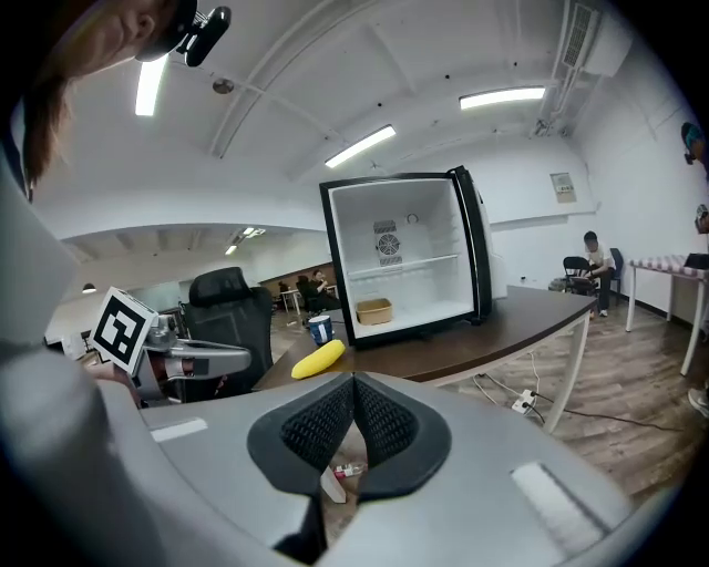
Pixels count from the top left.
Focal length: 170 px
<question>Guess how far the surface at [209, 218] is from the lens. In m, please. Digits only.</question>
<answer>2.05</answer>
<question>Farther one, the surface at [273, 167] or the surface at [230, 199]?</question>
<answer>surface at [273, 167]</answer>
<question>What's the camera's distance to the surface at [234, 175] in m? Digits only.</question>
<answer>2.30</answer>
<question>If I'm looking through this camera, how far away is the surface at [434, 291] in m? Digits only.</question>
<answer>0.67</answer>
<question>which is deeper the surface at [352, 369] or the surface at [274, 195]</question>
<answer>surface at [274, 195]</answer>
